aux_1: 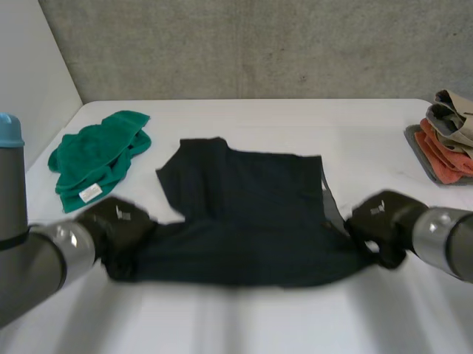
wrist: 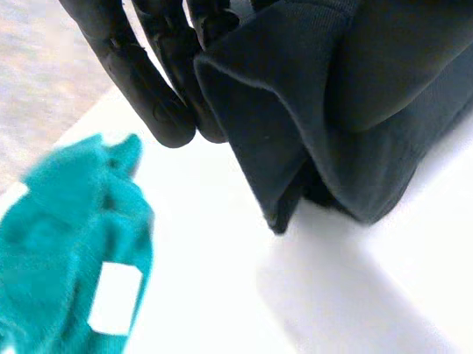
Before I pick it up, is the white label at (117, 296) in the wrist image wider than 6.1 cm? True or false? false
